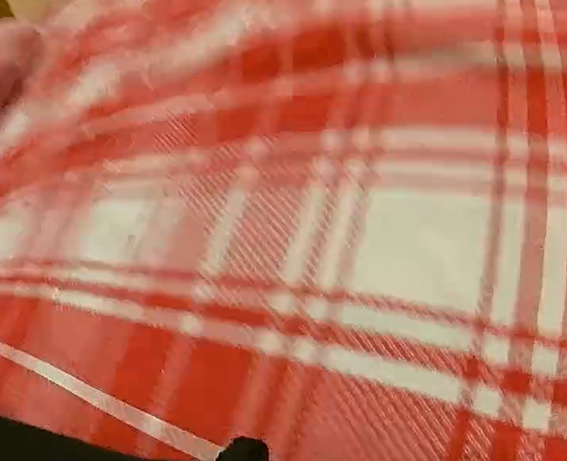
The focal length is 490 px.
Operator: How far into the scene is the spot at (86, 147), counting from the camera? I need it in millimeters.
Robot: 295 mm
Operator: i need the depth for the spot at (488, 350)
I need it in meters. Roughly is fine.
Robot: 0.11 m
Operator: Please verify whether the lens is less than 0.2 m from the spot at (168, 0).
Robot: No
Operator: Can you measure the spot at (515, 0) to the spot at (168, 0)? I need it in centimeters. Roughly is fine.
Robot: 29 cm
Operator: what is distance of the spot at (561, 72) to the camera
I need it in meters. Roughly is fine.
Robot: 0.14 m
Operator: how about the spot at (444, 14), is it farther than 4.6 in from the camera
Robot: Yes
